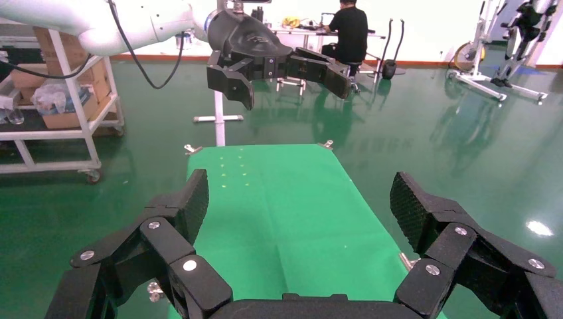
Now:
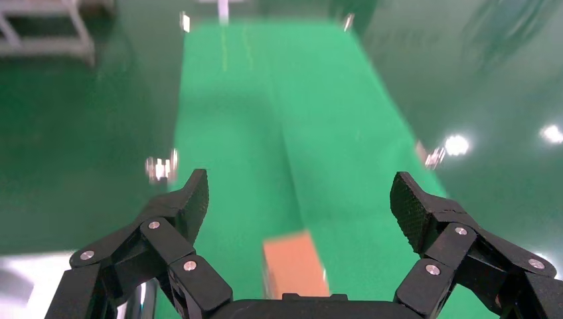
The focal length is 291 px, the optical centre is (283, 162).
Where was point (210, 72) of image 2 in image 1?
[210, 190]
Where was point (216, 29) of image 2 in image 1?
[215, 150]
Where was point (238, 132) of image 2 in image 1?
[236, 247]
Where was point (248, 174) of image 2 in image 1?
[248, 290]
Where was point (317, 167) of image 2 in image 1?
[313, 279]
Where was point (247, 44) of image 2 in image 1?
[243, 164]
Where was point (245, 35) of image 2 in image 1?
[241, 156]
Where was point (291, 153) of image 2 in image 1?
[287, 266]
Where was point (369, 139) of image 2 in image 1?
[359, 248]
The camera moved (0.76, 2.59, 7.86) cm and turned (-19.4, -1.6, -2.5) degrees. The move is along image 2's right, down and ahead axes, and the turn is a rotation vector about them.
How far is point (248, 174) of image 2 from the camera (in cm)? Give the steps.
Same point in image 1: (248, 290)
Lens distortion: small
Without the rotation = (248, 290) rotated by (19.4, 1.6, 2.5) degrees = (256, 183)
Parallax in y = 183 - 174 = 9 px, too small to triangulate
Depth by eye ≈ 64.2 cm
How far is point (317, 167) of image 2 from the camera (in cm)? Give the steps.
Same point in image 1: (313, 279)
Lens distortion: small
Without the rotation = (313, 279) rotated by (19.4, 1.6, 2.5) degrees = (316, 176)
Parallax in y = 176 - 167 = 9 px, too small to triangulate
Depth by eye ≈ 65.6 cm
